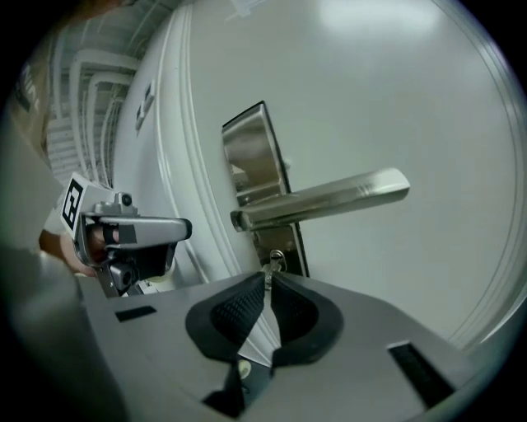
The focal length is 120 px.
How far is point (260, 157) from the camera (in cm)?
13.8
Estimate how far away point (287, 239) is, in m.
0.150
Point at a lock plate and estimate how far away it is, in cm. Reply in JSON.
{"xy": [252, 152], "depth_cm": 14.1}
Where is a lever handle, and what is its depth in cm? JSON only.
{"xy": [329, 198], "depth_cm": 6.7}
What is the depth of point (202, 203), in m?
0.212
